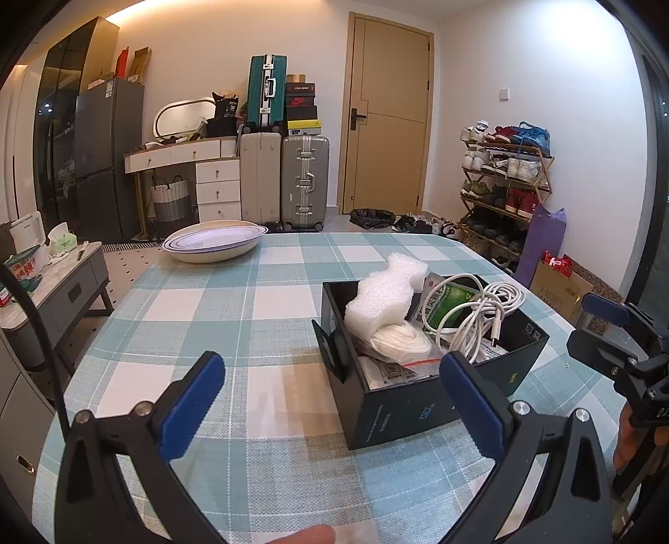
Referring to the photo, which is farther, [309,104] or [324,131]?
[324,131]

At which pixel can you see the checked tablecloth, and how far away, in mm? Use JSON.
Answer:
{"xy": [200, 318], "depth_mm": 273}

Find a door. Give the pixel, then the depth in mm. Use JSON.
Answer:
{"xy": [386, 117], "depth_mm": 2086}

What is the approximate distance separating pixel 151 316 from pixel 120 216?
2017mm

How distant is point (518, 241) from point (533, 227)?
204mm

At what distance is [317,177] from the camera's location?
1.786 meters

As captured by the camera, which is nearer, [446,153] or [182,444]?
[182,444]

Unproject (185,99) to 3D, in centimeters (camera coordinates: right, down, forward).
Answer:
(-130.2, -156.8, 156.6)

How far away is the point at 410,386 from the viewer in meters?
0.127

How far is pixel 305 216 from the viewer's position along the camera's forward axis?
190.7cm

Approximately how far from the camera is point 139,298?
0.958ft

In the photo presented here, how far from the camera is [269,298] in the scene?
325mm

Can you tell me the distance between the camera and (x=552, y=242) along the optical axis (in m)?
1.028

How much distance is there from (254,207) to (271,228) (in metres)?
0.208

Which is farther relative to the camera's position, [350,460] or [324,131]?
[324,131]

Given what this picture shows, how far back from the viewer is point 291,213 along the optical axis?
1885 millimetres

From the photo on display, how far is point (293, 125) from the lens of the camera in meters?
1.661

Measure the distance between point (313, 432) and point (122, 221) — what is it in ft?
7.430

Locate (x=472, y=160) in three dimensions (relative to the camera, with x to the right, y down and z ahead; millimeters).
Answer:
(951, -799, 1432)
